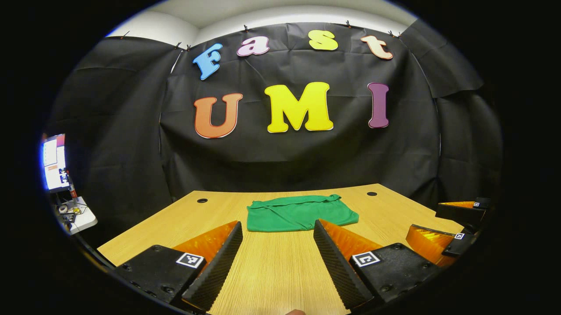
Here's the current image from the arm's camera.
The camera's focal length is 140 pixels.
The z-distance from the camera to the green shirt at x=300, y=213 is 47.1 centimetres.
Taking depth into account, the surface at x=180, y=138 and the surface at x=241, y=86 are 49.8 centimetres apart.
From where the picture was taken, the surface at x=241, y=86 is about 65.1 centimetres away.
The surface at x=393, y=164 lies at roughly 64.8 centimetres from the camera.
